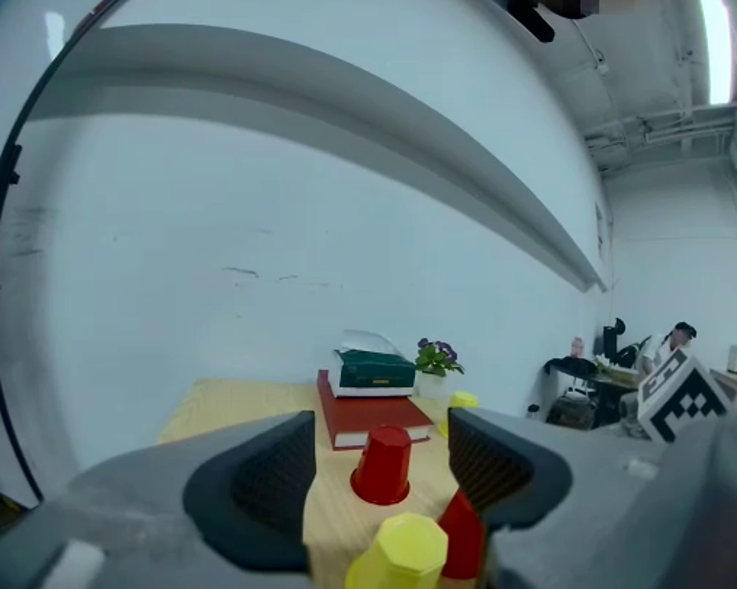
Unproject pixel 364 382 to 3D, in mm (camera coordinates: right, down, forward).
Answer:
(-7, 160, 379)

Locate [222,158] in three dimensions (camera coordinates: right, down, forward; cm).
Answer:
(-33.4, -31.0, 40.6)

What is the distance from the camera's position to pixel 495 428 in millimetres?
74

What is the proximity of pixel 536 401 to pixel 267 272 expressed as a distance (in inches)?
65.94

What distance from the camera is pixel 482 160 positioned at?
1.990ft

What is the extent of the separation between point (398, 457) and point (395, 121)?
74.6 centimetres

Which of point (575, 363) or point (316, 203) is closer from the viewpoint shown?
point (316, 203)

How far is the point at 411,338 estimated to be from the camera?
646 mm

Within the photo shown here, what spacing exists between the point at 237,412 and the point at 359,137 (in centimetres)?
71.2

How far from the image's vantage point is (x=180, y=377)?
1.258 ft

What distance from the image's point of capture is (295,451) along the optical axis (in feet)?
0.278

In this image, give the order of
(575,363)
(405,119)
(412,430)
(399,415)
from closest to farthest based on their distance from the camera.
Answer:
(412,430), (399,415), (405,119), (575,363)

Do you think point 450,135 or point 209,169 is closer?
point 209,169

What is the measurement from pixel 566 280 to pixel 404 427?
1.722m

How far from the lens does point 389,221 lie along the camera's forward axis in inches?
23.63

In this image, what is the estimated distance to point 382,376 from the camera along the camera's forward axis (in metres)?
0.392

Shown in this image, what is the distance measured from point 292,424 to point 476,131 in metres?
0.792

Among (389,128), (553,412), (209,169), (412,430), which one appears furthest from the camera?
(553,412)

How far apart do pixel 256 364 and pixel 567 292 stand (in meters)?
1.949

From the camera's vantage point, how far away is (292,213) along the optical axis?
1.597 feet

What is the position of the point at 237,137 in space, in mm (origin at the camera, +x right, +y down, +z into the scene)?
(-312, -372, 413)

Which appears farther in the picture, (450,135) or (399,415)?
(450,135)

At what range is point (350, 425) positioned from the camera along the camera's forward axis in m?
0.295
